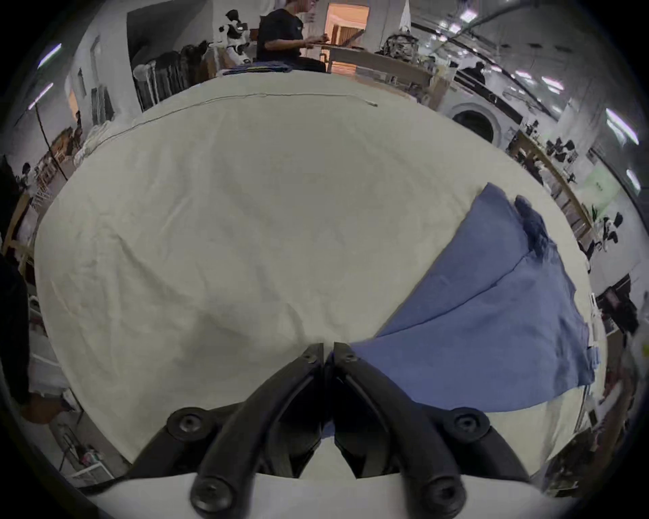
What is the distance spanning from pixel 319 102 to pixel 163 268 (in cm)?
42.0

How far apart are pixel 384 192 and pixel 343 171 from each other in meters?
0.055

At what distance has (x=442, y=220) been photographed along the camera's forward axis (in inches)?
8.16

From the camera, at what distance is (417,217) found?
200 mm

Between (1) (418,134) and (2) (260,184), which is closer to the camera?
(2) (260,184)

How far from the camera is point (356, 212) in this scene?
187 mm

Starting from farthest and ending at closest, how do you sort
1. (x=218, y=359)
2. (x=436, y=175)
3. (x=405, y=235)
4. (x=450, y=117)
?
(x=450, y=117), (x=436, y=175), (x=405, y=235), (x=218, y=359)

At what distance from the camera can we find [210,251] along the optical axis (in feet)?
0.482

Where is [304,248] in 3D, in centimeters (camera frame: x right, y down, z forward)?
(-1.7, -1.0, 16.2)

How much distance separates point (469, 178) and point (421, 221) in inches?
8.61

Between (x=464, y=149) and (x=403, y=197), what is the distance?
1.265ft

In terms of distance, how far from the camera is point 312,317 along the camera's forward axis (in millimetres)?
140

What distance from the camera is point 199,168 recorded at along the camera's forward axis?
0.188 m

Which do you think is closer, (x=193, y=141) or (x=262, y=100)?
(x=193, y=141)

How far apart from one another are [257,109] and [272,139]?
5.51 inches

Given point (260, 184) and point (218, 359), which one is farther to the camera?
point (260, 184)

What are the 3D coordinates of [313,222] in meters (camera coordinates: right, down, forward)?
(-0.010, -0.034, 0.174)

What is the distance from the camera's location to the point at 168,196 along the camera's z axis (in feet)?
0.540

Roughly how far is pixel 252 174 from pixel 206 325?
0.528 feet

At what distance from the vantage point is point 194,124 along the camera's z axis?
0.789ft

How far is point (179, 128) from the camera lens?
0.234 meters

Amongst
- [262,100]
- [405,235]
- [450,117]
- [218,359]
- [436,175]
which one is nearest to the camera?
[218,359]

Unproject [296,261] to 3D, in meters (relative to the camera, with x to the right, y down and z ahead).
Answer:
(-0.023, 0.001, 0.156)
